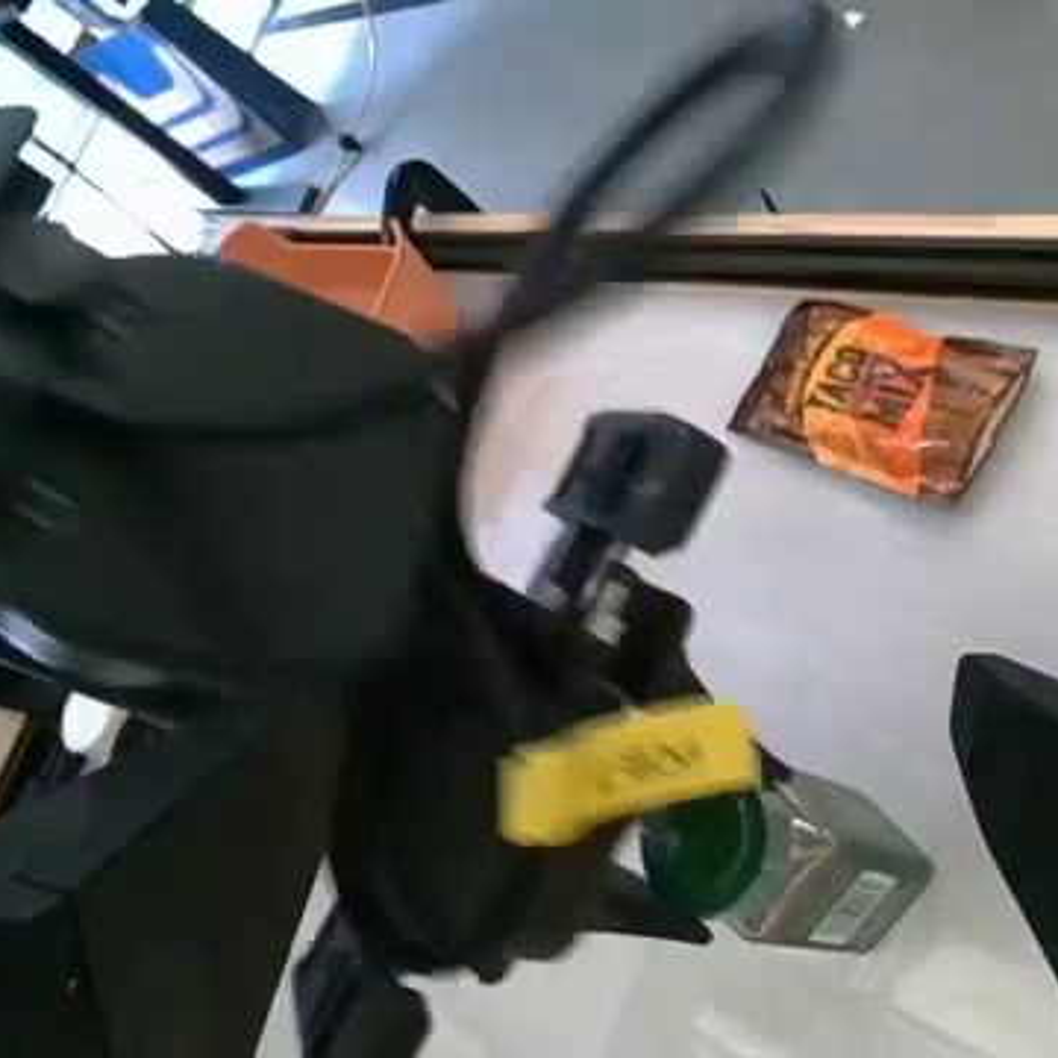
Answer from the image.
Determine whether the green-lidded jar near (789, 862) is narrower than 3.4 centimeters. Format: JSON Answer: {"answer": false}
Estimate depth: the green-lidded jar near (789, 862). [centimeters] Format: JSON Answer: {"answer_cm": 27.0}
